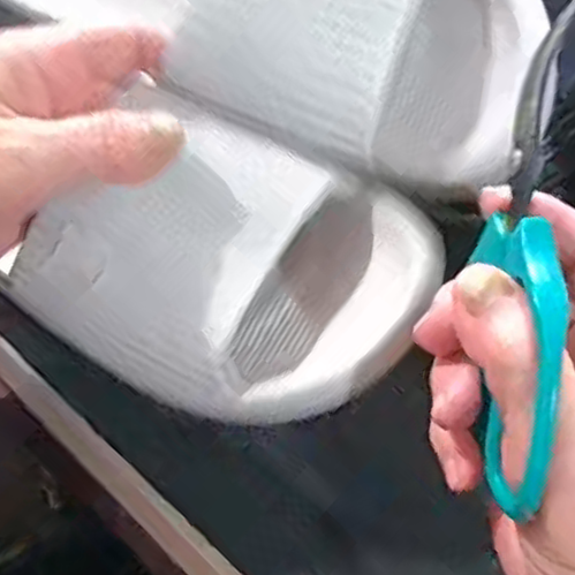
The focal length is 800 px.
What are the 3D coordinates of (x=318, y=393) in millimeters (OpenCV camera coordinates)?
(11, 36, 280)

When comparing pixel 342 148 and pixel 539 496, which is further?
pixel 342 148

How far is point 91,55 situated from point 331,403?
0.142 m

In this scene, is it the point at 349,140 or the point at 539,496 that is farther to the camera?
the point at 349,140

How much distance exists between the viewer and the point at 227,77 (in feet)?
0.895

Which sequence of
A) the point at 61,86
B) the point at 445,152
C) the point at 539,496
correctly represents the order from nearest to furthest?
the point at 539,496
the point at 61,86
the point at 445,152

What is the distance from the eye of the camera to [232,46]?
0.270m

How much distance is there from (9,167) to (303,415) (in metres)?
0.126

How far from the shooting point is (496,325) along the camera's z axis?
8.51 inches

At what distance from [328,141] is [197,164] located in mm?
47

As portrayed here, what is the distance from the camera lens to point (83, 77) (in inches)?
10.62

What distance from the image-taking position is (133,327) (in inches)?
11.41

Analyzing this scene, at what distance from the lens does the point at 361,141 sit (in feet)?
0.930

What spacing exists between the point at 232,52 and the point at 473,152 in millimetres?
95

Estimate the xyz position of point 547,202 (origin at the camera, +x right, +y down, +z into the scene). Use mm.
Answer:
(81, -27, 241)

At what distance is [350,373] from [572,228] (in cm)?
8.9

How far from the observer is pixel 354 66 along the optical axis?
277 mm

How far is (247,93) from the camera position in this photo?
27.6 centimetres

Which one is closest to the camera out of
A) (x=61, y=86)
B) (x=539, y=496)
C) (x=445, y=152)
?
(x=539, y=496)

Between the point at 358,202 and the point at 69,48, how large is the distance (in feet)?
0.369

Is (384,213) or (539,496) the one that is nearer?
(539,496)

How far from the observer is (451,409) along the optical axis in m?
0.246

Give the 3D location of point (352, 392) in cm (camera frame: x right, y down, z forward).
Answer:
(2.3, 3.6, 27.8)
